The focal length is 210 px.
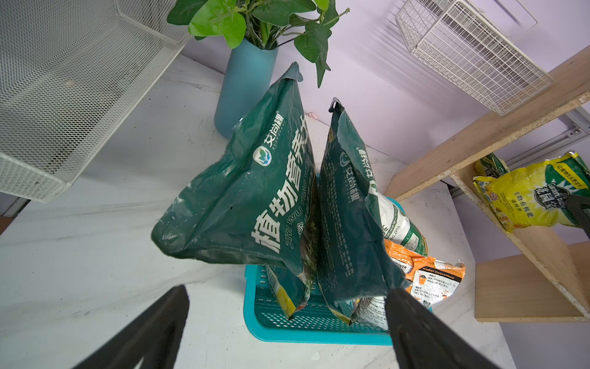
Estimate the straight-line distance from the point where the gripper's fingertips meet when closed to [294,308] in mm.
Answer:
189

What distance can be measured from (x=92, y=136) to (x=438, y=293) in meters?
0.494

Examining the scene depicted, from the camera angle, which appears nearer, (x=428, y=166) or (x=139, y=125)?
(x=139, y=125)

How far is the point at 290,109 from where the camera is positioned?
22.4cm

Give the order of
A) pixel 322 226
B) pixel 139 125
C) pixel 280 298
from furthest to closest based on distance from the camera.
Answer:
pixel 139 125 → pixel 280 298 → pixel 322 226

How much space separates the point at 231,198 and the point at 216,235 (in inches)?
1.06

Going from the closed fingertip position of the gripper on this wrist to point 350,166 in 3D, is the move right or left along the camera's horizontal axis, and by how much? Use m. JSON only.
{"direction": "right", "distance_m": 0.053}

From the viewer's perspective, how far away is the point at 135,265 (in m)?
0.311

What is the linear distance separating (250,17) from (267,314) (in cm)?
39.2

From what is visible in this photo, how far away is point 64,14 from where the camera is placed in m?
0.273

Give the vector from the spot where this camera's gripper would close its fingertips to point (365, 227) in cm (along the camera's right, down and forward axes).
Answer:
(5.6, -1.8, 6.5)

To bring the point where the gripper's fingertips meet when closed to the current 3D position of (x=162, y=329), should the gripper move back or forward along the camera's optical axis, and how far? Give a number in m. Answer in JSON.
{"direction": "back", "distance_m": 0.019}

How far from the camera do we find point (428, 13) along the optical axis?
17.40 inches

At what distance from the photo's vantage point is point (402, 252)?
0.307 m

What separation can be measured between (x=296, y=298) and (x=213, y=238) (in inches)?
6.40

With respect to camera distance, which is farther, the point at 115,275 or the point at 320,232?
the point at 115,275

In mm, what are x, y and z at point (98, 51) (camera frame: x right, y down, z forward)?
(-293, -185, 312)

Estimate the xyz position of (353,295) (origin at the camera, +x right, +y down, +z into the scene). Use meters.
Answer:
(0.055, 0.095, 0.184)

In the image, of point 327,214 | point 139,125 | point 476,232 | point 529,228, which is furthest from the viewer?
point 476,232

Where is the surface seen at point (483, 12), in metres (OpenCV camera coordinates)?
(0.412, -0.341, 0.443)

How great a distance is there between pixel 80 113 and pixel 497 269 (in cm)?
100.4

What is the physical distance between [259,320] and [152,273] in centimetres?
18.3

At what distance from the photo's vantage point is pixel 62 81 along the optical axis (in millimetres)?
266

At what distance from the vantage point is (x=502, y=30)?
0.464 metres

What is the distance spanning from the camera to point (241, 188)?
16.0 cm

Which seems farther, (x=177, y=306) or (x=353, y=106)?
(x=353, y=106)

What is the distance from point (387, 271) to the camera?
136mm
